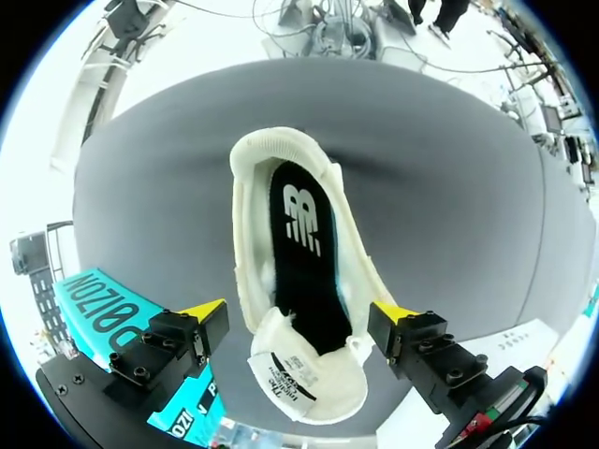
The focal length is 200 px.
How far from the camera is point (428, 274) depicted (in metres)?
0.191

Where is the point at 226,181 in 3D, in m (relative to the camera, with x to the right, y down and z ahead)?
(-0.084, -0.054, 0.212)

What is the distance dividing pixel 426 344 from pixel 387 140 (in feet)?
0.633

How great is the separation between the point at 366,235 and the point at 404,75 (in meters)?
0.212

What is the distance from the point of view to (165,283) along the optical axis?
0.247m

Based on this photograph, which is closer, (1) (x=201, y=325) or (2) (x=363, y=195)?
(1) (x=201, y=325)

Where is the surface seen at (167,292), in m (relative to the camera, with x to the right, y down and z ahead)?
(-0.208, 0.099, 0.248)

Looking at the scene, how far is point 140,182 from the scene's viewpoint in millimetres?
236

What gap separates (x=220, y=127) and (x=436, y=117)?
265mm

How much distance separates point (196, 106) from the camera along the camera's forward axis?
20.8 cm

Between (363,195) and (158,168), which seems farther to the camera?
(158,168)

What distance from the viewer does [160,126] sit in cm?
22.1

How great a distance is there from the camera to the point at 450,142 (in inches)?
6.61

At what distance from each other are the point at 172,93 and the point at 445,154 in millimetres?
399

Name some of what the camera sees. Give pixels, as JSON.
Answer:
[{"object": "white shoe", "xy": [251, 243]}]

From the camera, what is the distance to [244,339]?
0.235 m

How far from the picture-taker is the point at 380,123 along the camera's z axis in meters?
0.180

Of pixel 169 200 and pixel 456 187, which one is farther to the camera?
pixel 169 200
